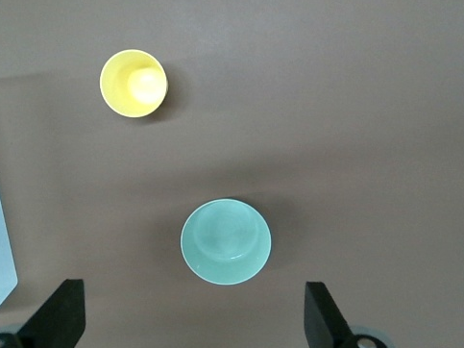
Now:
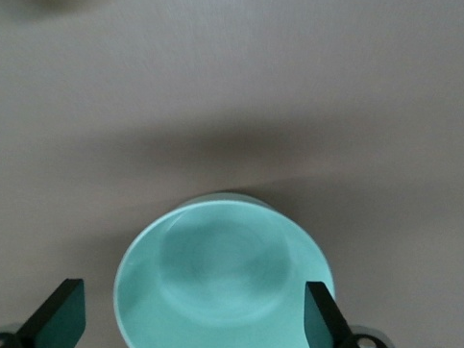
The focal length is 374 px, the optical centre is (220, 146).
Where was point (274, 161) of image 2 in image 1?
[249, 184]
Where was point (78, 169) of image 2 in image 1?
[161, 187]
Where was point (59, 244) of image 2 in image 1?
[149, 223]
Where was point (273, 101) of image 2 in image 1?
[247, 157]
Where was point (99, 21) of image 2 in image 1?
[174, 124]
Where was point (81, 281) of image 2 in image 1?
on the gripper
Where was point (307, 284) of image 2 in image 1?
on the gripper
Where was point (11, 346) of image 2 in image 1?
on the gripper
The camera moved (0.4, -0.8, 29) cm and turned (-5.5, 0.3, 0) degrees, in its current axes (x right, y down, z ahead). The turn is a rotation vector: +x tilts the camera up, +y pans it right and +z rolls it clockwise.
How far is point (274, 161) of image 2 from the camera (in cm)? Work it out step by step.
In image 1: (249, 184)
Lens distortion: small
With the camera's turn undone = (249, 184) rotated by (5.5, -0.3, 0) degrees = (247, 148)
Shift in x = 247 - 274 = -27 px
Pixels from centre = 247 - 220 = 27 px
Depth = (focal length * move right - pixels from centre * move ahead) / shift = (374 * 0.4 - 27 * 29) / (-27) = (149.6 - 783) / (-27) = -633.4 / (-27) = 23.5 cm
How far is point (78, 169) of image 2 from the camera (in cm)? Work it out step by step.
In image 1: (161, 187)
Lens distortion: small
With the camera's turn undone = (161, 187) rotated by (5.5, -0.3, 0) degrees = (159, 151)
Shift in x = 159 - 78 = 81 px
Pixels from centre = 159 - 220 = -61 px
Depth = (focal length * move right - pixels from centre * move ahead) / shift = (374 * 0.4 - (-61) * 29) / 81 = (149.6 - (-1769)) / 81 = 1918.6 / 81 = 23.7 cm
